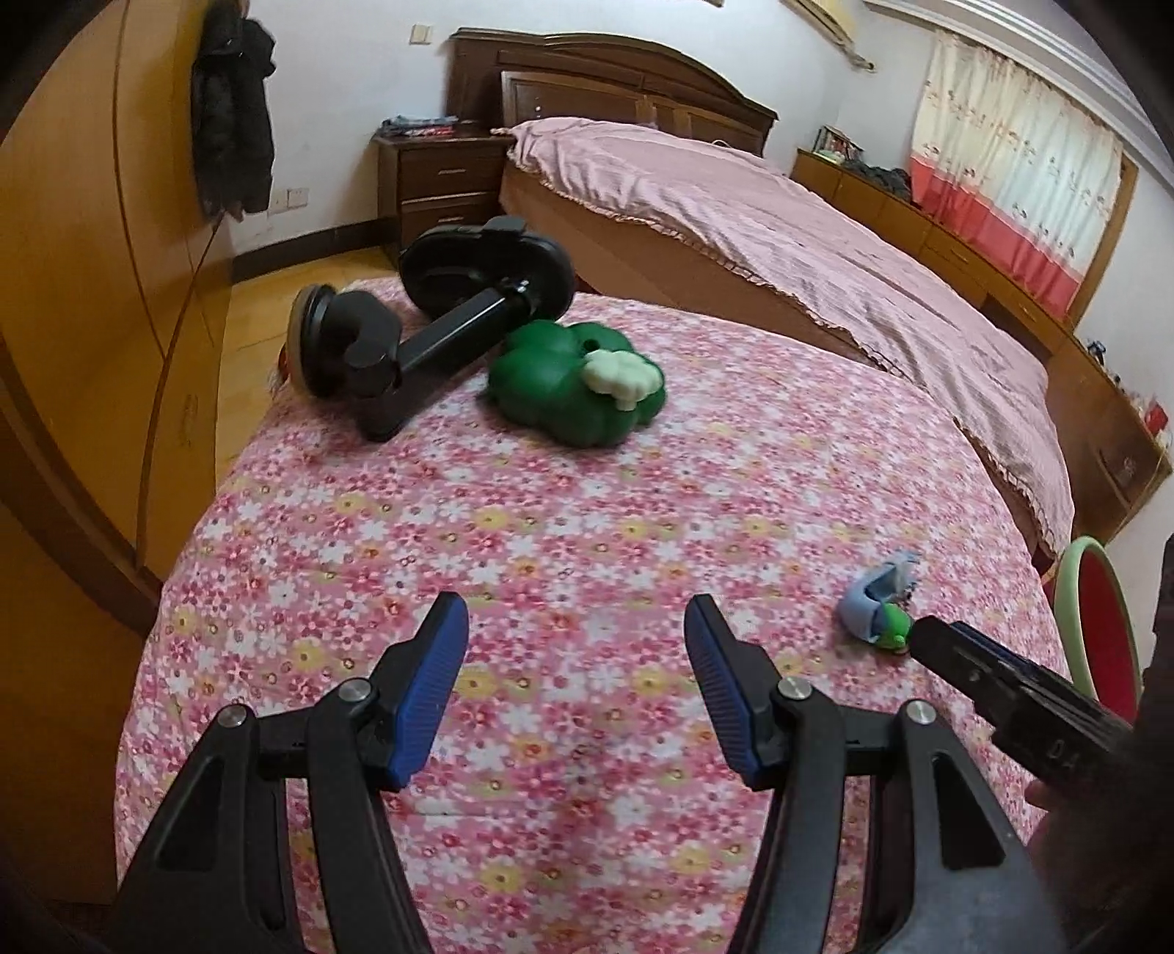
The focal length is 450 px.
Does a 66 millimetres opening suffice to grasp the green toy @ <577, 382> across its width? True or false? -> False
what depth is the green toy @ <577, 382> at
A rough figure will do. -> 21 centimetres
